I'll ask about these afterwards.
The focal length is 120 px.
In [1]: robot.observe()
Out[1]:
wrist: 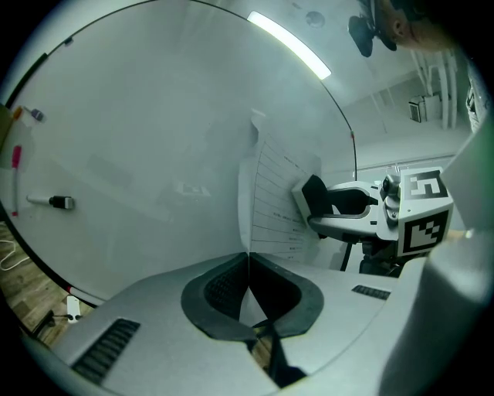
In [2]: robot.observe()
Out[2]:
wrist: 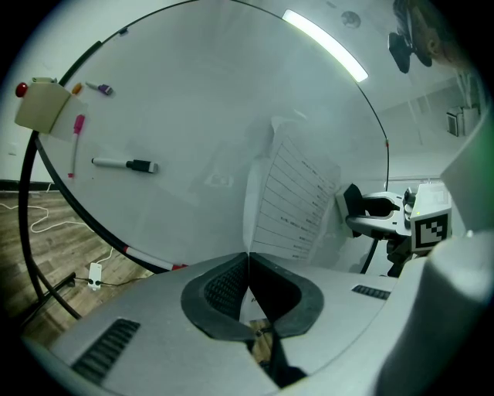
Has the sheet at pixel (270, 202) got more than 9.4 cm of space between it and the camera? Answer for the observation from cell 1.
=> yes
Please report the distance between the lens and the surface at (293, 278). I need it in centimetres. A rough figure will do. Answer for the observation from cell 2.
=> 6
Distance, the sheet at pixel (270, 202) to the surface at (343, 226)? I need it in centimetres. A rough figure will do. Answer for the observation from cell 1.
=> 10
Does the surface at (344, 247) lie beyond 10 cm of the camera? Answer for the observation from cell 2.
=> yes
